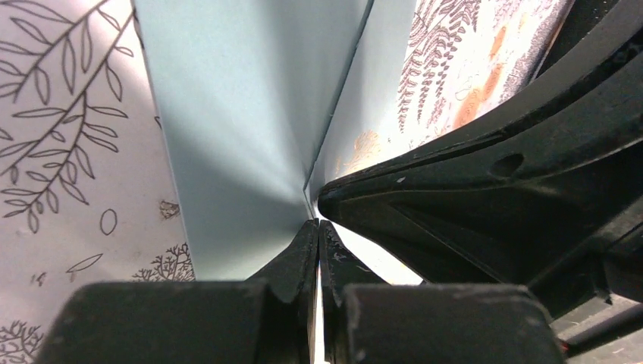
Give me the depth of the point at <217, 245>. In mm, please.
Roughly 115 mm

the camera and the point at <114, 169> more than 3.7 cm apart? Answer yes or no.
Yes

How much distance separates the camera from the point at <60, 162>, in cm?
Roughly 7 cm

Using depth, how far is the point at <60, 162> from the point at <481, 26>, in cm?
Roughly 22 cm

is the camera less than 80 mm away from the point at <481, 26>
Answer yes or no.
No

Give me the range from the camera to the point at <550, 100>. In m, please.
Roughly 0.09 m

